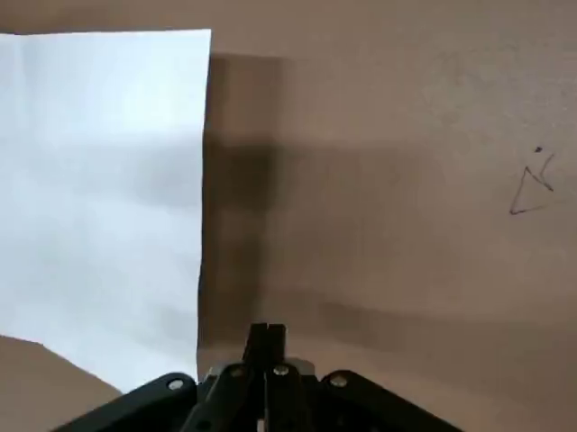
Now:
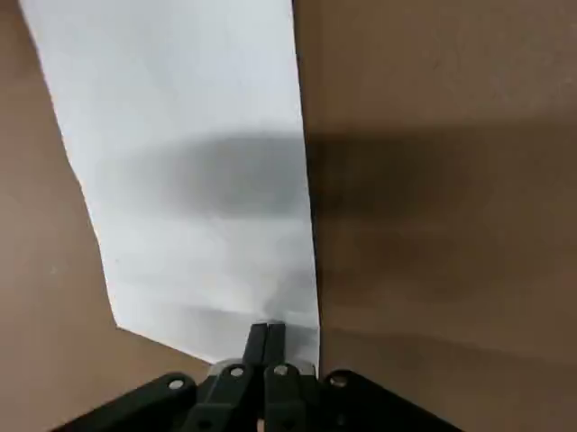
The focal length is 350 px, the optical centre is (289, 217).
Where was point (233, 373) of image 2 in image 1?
on the gripper
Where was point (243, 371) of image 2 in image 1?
on the gripper
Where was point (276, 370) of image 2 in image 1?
on the gripper
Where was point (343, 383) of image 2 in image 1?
on the gripper
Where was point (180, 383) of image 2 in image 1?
on the gripper
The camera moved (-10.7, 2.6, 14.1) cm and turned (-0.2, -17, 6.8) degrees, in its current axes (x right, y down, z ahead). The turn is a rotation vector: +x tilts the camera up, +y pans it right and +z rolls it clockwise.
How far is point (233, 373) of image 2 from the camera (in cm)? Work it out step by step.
Same point in image 1: it moves with the camera, so can't triangulate
Estimated depth ≈ 10.7 cm
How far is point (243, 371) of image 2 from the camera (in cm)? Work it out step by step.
Same point in image 1: it moves with the camera, so can't triangulate
Estimated depth ≈ 10.9 cm
